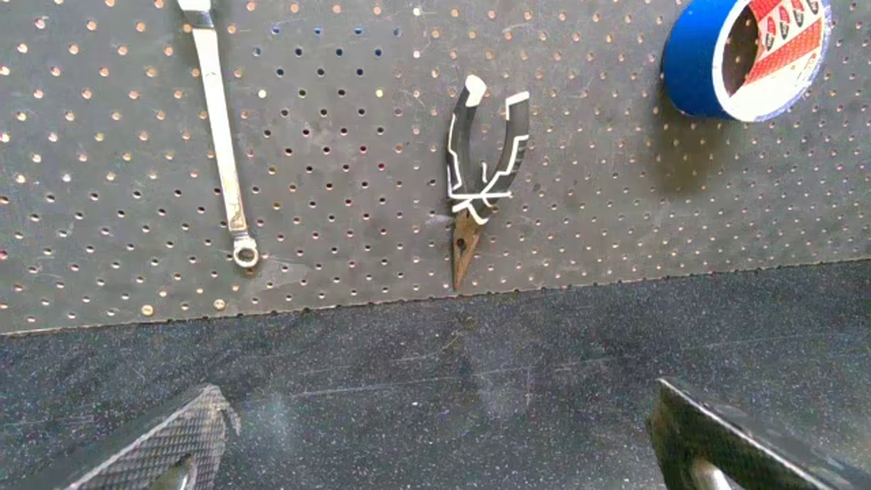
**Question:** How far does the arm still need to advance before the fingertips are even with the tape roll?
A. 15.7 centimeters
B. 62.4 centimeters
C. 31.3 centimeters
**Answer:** C. 31.3 centimeters

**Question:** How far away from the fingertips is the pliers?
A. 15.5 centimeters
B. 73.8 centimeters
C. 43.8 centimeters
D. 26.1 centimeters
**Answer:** D. 26.1 centimeters

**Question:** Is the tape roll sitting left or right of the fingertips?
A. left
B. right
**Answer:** B. right

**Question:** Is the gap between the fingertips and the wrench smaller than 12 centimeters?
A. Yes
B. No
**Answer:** B. No

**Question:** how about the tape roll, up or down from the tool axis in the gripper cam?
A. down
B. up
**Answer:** B. up

